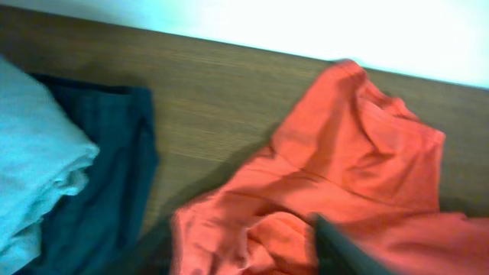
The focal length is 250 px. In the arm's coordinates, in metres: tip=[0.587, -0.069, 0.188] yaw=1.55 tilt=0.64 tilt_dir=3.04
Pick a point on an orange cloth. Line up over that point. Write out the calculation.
Orange cloth: at (347, 164)
Spot straight below the gripper: (234, 197)
Offset right in the image ≈ 0.133 m
Offset up in the image ≈ 0.040 m
Image right, in the arm's axes = (cos(yaw), sin(yaw)) = (cos(1.55), sin(1.55)) = (0.021, 1.000)
Image up, in the arm's axes = (-sin(yaw), cos(yaw)) = (-1.000, 0.021)
Move = offset right × image right + offset up × image up = 0.133 × (0.021, 1.000) + 0.040 × (-1.000, 0.021) = (-0.037, 0.134) m
Goal = tip + move = (0.587, -0.069) + (-0.037, 0.134) = (0.550, 0.065) m
Distance to move = √((-0.037)² + 0.134²) = 0.139 m
Lined up to begin with (within 0.02 m)? 0.139 ≥ 0.02, so no
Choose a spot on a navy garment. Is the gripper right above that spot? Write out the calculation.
Navy garment: at (92, 222)
Spot straight below the gripper: (234, 197)
Offset right in the image ≈ -0.136 m
Offset up in the image ≈ -0.024 m
Image right, in the arm's axes = (cos(yaw), sin(yaw)) = (cos(1.55), sin(1.55)) = (0.021, 1.000)
Image up, in the arm's axes = (-sin(yaw), cos(yaw)) = (-1.000, 0.021)
Move = offset right × image right + offset up × image up = -0.136 × (0.021, 1.000) + (-0.024) × (-1.000, 0.021) = (0.021, -0.137) m
Goal = tip + move = (0.587, -0.069) + (0.021, -0.137) = (0.608, -0.206) m
Distance to move = √(0.021² + (-0.137)²) = 0.139 m
Lined up (within 0.02 m)? 0.139 ≥ 0.02, so no
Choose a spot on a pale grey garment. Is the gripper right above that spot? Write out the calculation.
Pale grey garment: at (48, 152)
Spot straight below the gripper: (234, 197)
Offset right in the image ≈ -0.156 m
Offset up in the image ≈ 0.039 m
Image right, in the arm's axes = (cos(yaw), sin(yaw)) = (cos(1.55), sin(1.55)) = (0.021, 1.000)
Image up, in the arm's axes = (-sin(yaw), cos(yaw)) = (-1.000, 0.021)
Move = offset right × image right + offset up × image up = -0.156 × (0.021, 1.000) + 0.039 × (-1.000, 0.021) = (-0.042, -0.155) m
Goal = tip + move = (0.587, -0.069) + (-0.042, -0.155) = (0.545, -0.224) m
Distance to move = √((-0.042)² + (-0.155)²) = 0.161 m
Lined up (within 0.02 m)? 0.161 ≥ 0.02, so no
